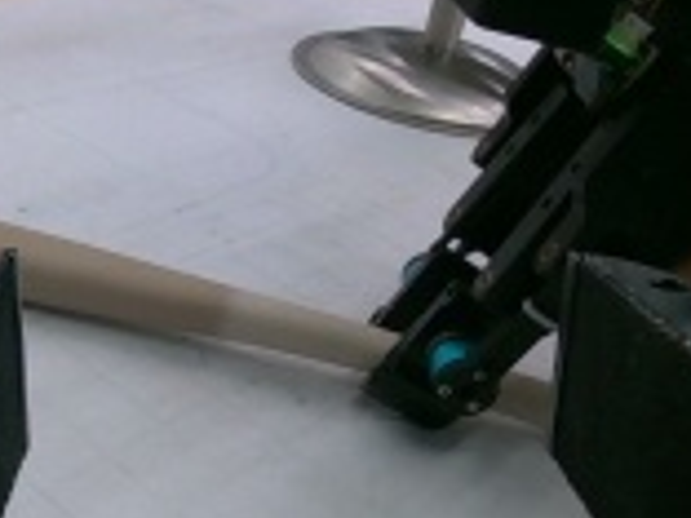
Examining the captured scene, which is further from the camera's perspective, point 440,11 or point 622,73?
point 440,11

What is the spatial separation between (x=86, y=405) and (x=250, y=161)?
17.3 centimetres

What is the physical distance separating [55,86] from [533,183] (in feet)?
0.783

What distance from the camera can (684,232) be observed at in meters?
0.217

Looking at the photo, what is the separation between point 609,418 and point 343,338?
16.8 cm

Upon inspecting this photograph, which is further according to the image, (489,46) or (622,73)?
(489,46)

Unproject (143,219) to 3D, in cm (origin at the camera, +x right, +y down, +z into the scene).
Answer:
(-7.0, -1.4, 32.7)

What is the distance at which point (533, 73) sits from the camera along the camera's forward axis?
0.271 meters

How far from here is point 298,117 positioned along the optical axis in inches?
17.44

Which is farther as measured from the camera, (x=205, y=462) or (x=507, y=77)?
(x=507, y=77)

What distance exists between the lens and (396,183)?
0.403 meters

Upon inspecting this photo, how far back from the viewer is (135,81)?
1.445ft

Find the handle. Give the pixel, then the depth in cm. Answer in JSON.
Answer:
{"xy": [148, 289], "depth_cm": 26.3}

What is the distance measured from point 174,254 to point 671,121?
0.161 meters

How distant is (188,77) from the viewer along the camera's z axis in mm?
460

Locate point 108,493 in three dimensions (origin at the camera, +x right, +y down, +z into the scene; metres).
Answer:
(-0.054, 0.053, 0.211)

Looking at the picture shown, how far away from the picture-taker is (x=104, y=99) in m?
0.411

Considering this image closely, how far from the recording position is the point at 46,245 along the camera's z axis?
10.43 inches
